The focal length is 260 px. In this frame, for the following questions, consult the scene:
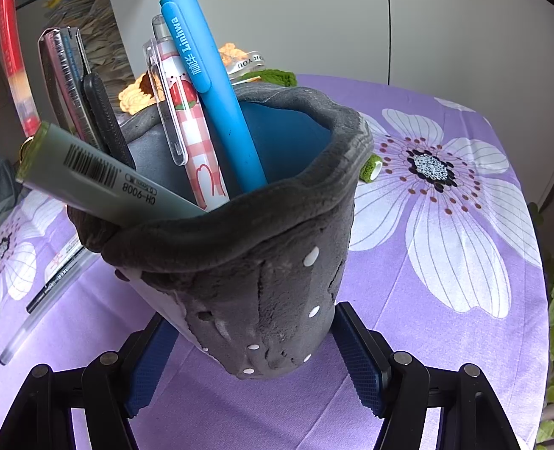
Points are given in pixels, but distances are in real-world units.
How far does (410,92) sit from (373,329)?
14.10 inches

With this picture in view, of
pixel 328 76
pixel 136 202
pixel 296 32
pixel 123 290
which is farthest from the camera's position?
pixel 296 32

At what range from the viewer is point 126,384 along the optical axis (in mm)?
58

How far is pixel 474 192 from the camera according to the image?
0.567 ft

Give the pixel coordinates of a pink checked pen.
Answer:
(191, 129)

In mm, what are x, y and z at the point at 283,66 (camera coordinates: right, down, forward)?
(24, -400, 576)

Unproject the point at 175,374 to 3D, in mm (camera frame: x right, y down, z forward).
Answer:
(-49, 73, 106)

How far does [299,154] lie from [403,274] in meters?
0.098

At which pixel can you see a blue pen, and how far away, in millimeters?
[212,87], 65 millimeters

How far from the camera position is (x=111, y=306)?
0.437ft

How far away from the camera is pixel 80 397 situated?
4.9cm

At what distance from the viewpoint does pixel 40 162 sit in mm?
26

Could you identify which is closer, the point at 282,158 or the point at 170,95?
the point at 170,95

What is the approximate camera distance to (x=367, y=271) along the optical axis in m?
0.138

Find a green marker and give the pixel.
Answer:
(106,176)

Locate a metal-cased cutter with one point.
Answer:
(61, 79)

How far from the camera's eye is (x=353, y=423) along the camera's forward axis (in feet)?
0.281

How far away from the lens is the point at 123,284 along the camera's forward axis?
0.472 ft

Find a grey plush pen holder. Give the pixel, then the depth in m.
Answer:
(267, 269), 0.046 m

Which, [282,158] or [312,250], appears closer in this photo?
[312,250]

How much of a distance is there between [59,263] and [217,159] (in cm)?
17.4

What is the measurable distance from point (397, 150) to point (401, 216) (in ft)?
0.271
